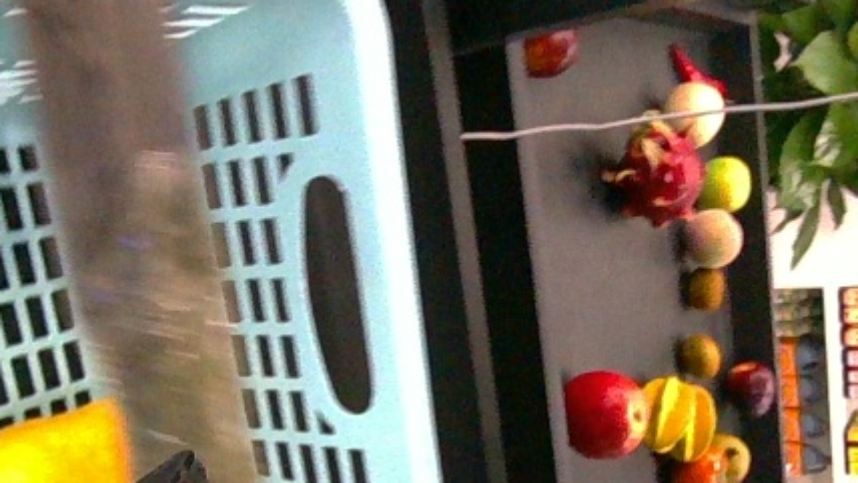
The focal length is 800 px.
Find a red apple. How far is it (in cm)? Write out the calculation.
Pixel: (606, 405)
Endpoints: (607, 371), (607, 457)
Apparent size = 457 - 371 = 86 px
Real size ≈ 9.4 cm
Depth = focal length * real size / apparent size = 800 * 9.4 / 86 = 87.4 cm
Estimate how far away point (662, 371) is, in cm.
112.5
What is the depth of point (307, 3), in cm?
33.0
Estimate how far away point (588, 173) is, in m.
0.948
